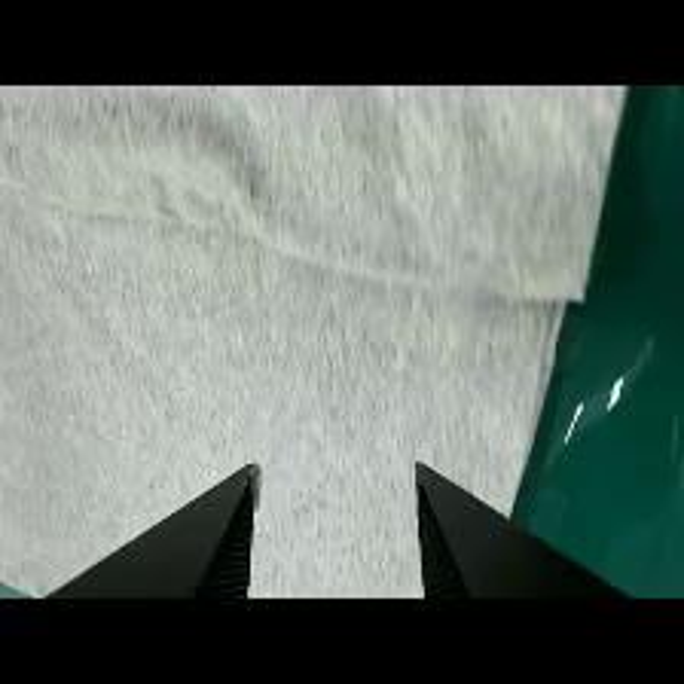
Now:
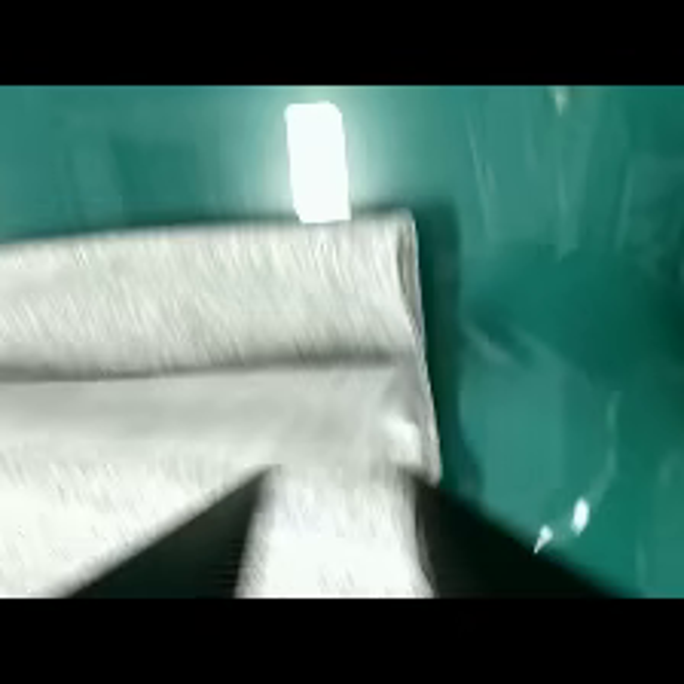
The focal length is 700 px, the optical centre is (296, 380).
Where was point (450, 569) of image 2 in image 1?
on the gripper
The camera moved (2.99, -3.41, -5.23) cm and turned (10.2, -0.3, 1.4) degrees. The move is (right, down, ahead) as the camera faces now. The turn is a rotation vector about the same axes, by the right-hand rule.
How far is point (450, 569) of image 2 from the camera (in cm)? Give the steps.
Match in image 1: it moves with the camera, so can't triangulate
Depth ≈ 13.3 cm
